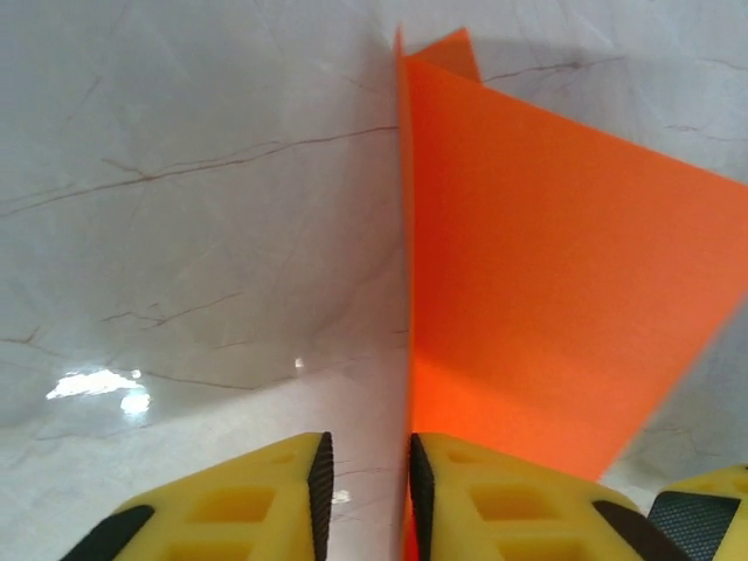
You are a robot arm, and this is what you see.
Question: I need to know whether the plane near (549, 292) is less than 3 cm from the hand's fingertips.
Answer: No.

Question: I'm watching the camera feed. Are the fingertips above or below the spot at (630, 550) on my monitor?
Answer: Above.

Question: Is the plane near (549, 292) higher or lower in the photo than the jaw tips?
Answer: Higher.

